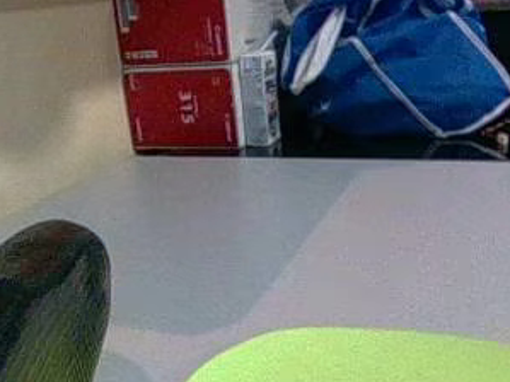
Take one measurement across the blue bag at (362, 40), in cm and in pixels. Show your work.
Physical size ≈ 22.5 cm
Edges: (290, 36), (488, 49)
Apparent size = sqrt((488 - 290)^2 + (49 - 36)^2) = 198 px
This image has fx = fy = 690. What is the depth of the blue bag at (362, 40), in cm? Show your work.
Depth = focal length * physical size / apparent size = 690 * 22.5 / 198 = 78.4 cm
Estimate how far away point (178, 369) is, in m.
0.356
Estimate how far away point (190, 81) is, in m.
0.809
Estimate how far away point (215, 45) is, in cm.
78.8
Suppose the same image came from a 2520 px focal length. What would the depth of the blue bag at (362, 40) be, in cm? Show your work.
Depth = focal length * physical size / apparent size = 2520 * 22.5 / 198 = 286.4 cm
